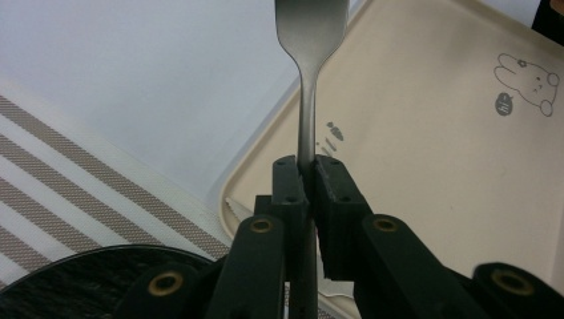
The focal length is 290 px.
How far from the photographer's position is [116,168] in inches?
8.59

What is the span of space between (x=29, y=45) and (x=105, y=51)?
0.06 metres

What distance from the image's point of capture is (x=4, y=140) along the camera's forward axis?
213 millimetres

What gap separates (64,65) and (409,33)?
341 millimetres

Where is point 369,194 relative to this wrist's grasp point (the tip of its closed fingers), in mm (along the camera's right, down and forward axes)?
(62, 21, 125)

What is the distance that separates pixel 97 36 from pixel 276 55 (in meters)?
0.16

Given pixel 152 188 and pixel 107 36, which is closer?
pixel 152 188

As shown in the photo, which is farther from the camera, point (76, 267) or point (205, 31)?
point (205, 31)

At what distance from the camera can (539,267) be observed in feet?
0.78

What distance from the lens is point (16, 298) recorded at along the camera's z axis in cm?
15.9

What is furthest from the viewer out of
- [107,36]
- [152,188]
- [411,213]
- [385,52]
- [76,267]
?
[385,52]

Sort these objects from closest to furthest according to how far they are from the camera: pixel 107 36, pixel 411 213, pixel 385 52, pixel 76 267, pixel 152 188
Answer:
pixel 76 267 → pixel 152 188 → pixel 411 213 → pixel 107 36 → pixel 385 52

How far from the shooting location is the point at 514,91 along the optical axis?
0.31 meters

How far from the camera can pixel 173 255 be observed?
0.18 m

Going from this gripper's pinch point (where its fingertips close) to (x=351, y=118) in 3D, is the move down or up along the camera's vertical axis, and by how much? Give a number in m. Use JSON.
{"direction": "up", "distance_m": 0.045}

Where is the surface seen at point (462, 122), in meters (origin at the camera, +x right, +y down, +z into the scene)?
(0.177, -0.036, 0.283)

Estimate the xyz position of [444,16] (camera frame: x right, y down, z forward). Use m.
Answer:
(0.193, -0.170, 0.340)

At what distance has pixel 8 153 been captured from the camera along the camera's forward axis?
0.21 m

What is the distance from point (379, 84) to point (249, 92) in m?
0.13

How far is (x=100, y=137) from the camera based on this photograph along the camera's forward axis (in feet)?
0.74

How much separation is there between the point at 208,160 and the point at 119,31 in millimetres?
155

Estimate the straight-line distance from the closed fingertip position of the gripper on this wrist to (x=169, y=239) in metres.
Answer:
0.14

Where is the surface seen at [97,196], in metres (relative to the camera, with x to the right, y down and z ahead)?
(-0.134, 0.026, 0.208)

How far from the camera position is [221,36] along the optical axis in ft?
0.92

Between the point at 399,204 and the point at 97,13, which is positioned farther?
the point at 97,13

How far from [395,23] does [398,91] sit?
0.309 feet

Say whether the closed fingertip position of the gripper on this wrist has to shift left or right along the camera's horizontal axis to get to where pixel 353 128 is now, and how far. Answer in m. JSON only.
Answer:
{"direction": "right", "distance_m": 0.055}
